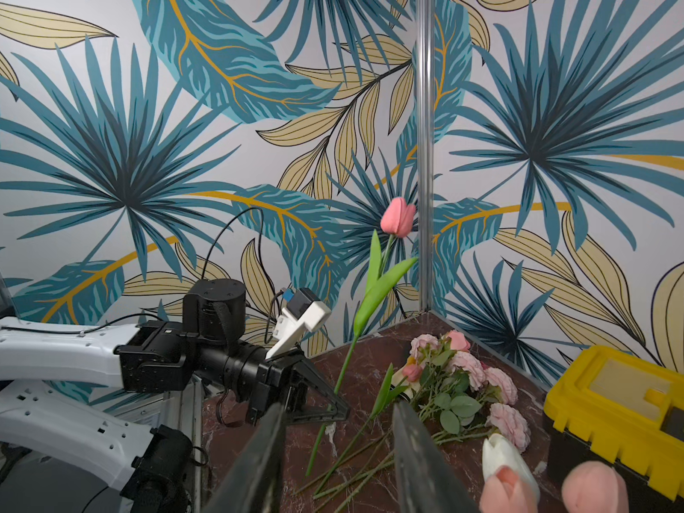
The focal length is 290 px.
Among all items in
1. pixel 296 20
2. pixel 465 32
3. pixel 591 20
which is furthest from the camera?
pixel 465 32

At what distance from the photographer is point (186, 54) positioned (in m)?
0.565

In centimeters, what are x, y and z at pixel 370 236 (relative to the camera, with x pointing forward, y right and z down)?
(86.8, 8.3, -5.6)

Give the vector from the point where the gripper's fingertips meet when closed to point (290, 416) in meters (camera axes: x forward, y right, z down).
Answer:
(0.244, -0.060, 0.126)

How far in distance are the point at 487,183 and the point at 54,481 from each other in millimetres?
1091

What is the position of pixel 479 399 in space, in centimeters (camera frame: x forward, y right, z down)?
(61.1, 28.8, 27.8)

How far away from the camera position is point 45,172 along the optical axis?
0.531 meters

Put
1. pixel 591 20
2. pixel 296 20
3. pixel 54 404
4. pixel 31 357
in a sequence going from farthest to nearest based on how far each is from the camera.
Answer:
pixel 296 20, pixel 591 20, pixel 54 404, pixel 31 357

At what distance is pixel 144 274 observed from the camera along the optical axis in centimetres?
64.5

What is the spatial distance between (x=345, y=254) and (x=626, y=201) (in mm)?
596

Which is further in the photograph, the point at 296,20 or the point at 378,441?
the point at 296,20

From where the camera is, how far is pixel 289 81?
656 millimetres

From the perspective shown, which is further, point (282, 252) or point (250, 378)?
point (282, 252)

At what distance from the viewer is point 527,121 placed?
1.965 feet

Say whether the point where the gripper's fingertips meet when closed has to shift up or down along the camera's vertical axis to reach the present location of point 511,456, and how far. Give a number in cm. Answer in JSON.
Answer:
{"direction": "down", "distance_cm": 9.0}

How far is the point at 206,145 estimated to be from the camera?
0.623 metres

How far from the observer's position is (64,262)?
58.0 centimetres

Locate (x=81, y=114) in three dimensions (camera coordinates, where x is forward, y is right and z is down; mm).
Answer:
(529, -489, -247)

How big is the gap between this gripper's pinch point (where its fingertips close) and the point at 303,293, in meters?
0.264

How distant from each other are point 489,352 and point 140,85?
99.4 centimetres

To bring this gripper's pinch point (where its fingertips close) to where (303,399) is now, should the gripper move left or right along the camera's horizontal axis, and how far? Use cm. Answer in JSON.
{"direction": "left", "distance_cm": 4.6}

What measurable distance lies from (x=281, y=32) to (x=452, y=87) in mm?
436

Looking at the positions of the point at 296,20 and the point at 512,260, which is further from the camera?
the point at 512,260

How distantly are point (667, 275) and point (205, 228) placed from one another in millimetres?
865

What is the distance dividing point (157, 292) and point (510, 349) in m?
0.880

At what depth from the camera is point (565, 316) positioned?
0.614 meters

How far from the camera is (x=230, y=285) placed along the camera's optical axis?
369 mm
